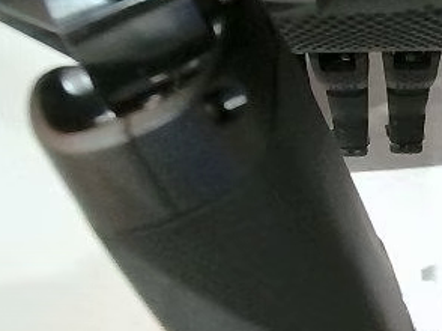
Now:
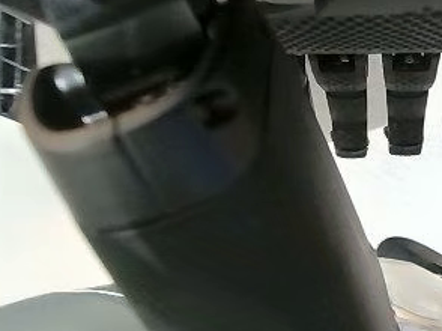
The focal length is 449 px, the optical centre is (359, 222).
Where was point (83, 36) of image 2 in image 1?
on the gripper
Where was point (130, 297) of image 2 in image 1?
on the gripper
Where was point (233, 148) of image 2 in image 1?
on the gripper
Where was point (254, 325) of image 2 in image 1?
on the gripper
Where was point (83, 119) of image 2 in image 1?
on the gripper
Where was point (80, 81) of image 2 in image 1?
on the gripper
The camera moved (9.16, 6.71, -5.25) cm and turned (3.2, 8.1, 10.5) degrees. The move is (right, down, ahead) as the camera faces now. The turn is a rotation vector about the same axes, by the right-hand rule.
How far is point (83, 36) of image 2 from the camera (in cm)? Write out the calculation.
Same point in image 1: it moves with the camera, so can't triangulate
Depth by eye ≈ 4.9 cm
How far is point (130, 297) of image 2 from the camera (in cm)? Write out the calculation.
Same point in image 1: it moves with the camera, so can't triangulate
Depth by eye ≈ 5.8 cm
